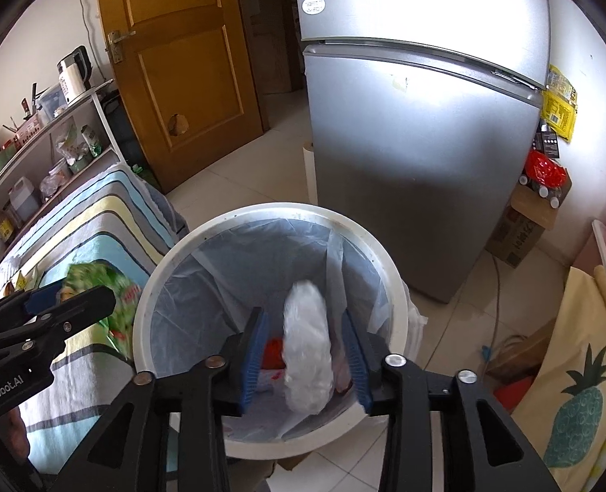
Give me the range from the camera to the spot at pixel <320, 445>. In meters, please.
Roughly 0.112 meters.
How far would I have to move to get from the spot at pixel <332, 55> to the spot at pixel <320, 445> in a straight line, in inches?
They're about 22.2 inches apart.
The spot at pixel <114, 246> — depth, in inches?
It's roughly 8.9 inches from the lens.
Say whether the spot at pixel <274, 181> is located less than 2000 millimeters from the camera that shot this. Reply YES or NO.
YES
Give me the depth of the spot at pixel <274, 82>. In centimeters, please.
Roughly 236.2 centimeters from the viewpoint.
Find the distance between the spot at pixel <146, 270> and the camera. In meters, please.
I'd say 0.291 meters.
